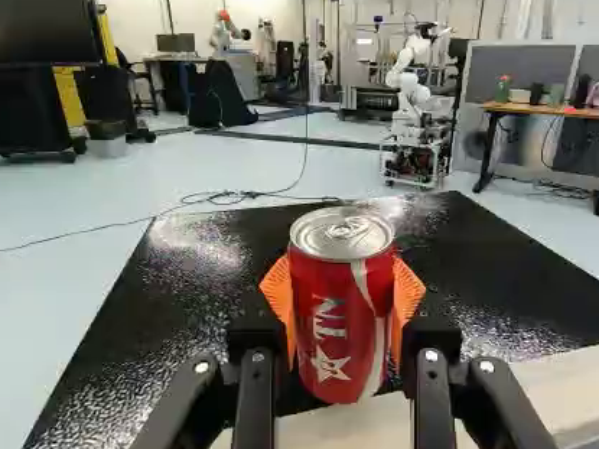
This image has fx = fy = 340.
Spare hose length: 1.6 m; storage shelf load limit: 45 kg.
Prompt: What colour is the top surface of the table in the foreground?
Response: The table's top surface is black.

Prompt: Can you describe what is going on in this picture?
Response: A gripper with orange finger pads is around a drink can above a shiny speckled surface. Behind it is a lab-like room with a pale floor, a trailing cable, white robot arms and some desks.

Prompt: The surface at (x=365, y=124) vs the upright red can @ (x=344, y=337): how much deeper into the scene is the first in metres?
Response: 5.51 meters

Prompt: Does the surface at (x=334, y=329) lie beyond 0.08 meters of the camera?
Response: yes

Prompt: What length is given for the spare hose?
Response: 1.6 m

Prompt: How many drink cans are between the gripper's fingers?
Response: There is one can between the gripper's fingers.

